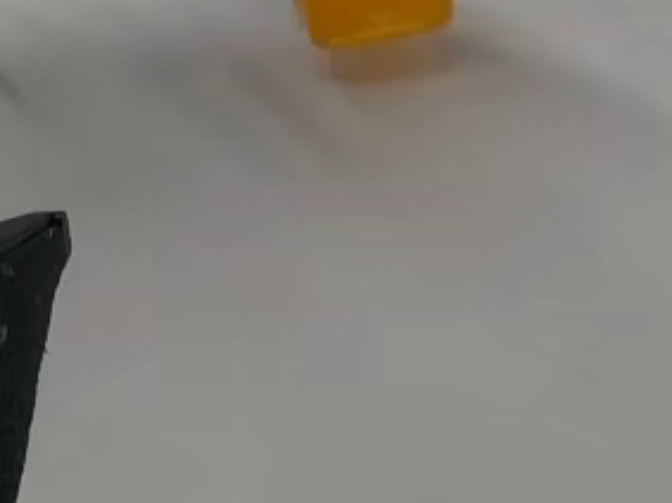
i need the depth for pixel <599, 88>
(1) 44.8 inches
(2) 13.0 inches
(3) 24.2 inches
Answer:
(2)
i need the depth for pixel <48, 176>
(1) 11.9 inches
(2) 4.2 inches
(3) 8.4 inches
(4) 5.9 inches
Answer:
(1)
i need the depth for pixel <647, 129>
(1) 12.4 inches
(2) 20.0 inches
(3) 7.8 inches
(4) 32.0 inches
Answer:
(1)
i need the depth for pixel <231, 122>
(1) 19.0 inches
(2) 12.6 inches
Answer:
(2)
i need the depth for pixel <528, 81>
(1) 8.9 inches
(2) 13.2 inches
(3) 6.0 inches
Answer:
(2)
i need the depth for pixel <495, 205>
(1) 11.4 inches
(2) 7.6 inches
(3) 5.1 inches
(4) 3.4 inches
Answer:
(1)
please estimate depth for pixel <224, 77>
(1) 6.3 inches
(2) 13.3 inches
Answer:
(2)
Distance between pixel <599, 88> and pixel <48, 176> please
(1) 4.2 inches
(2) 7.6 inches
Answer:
(2)
